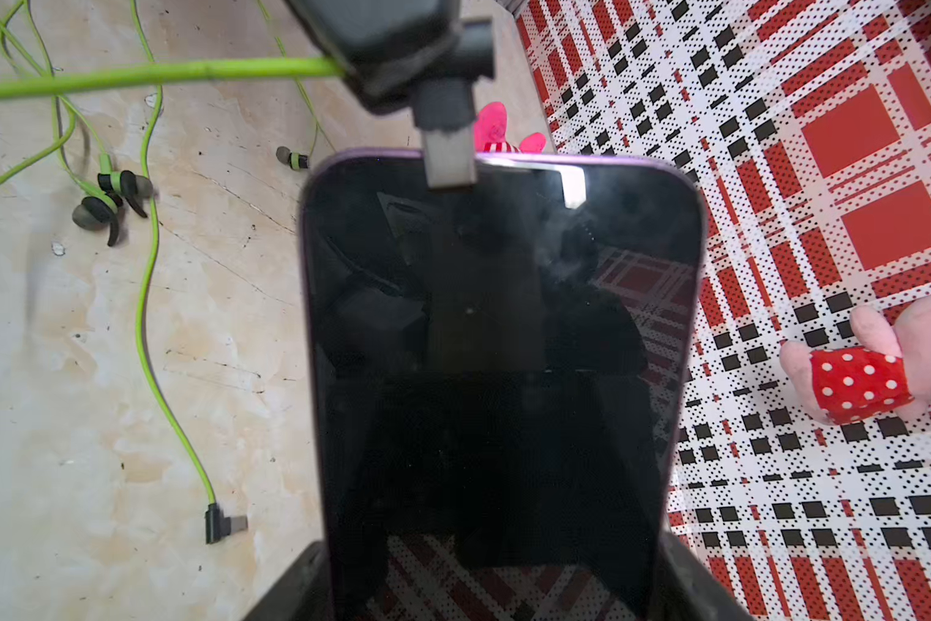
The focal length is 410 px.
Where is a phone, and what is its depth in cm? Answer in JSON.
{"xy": [501, 301], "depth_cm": 7.7}
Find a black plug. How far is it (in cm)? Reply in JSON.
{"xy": [223, 525], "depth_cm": 24.3}
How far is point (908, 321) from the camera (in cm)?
38.2
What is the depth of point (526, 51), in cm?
80.6
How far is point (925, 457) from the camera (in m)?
0.440
